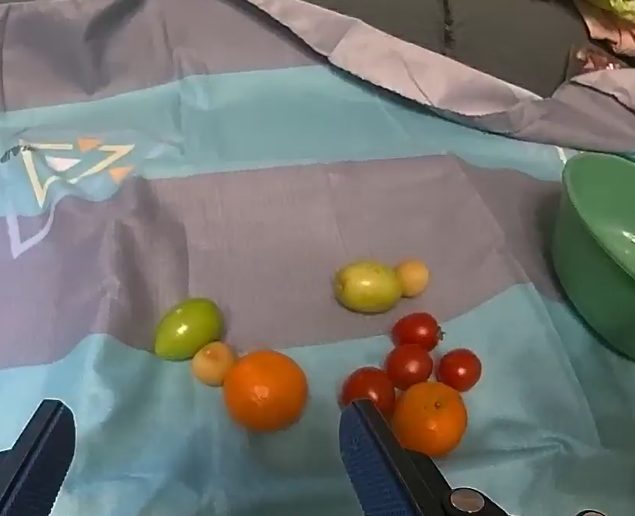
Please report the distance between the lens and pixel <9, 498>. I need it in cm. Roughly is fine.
6 centimeters
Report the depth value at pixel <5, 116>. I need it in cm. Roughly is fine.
50 centimeters
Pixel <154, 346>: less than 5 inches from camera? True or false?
False
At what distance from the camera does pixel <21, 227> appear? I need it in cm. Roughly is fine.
35 centimeters
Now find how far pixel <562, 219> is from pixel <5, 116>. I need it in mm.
634 millimeters
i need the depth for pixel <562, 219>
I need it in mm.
352 millimeters
